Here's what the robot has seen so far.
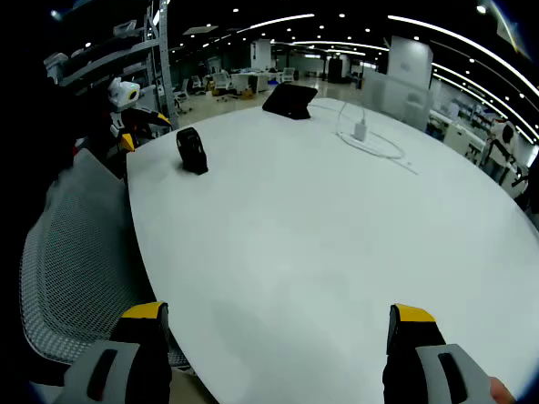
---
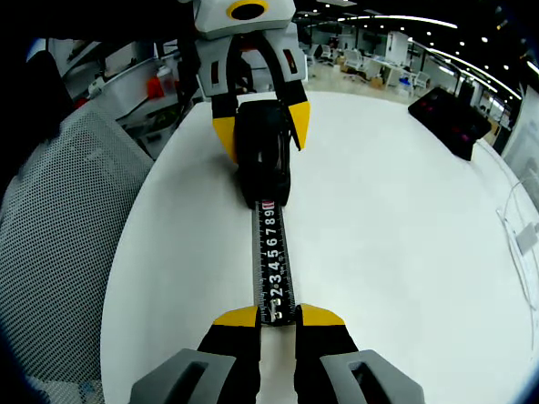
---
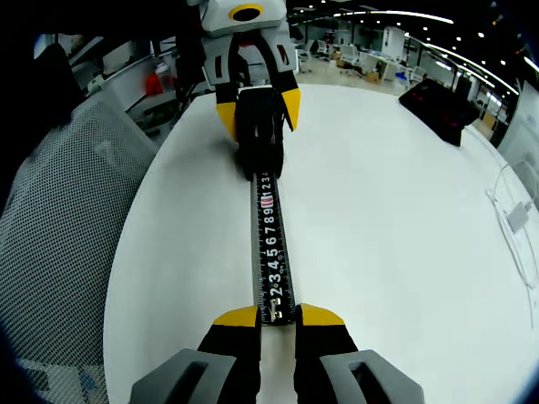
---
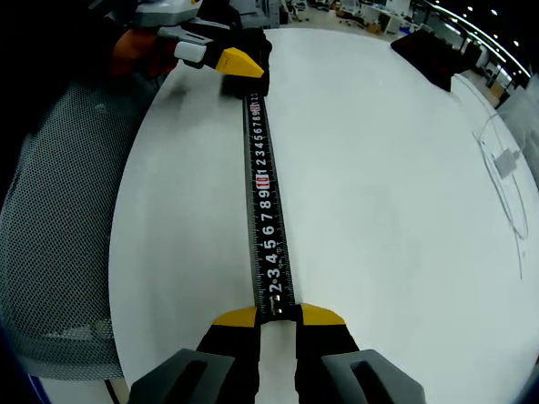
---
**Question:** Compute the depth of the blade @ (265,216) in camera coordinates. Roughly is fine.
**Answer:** 13 cm.

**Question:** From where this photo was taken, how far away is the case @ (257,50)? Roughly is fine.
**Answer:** 18 cm.

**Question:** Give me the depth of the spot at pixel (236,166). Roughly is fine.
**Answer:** 17 cm.

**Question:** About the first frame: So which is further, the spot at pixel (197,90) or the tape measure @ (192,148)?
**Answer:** The spot at pixel (197,90).

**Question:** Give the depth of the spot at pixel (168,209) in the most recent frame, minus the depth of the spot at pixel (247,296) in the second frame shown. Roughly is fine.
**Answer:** 3 cm.

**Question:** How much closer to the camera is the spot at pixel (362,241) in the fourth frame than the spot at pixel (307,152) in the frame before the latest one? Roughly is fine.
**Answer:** 9 cm.

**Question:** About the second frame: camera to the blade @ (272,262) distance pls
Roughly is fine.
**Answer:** 14 cm.

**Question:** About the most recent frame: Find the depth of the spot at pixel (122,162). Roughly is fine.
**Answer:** 20 cm.

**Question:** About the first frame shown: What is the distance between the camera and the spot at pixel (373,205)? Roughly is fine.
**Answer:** 30 cm.

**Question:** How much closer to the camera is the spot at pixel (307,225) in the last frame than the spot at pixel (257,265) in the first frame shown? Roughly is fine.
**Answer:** 8 cm.

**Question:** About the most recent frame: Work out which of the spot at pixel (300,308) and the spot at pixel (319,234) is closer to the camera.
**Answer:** The spot at pixel (300,308).

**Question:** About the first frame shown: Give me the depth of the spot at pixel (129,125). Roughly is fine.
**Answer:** 34 cm.

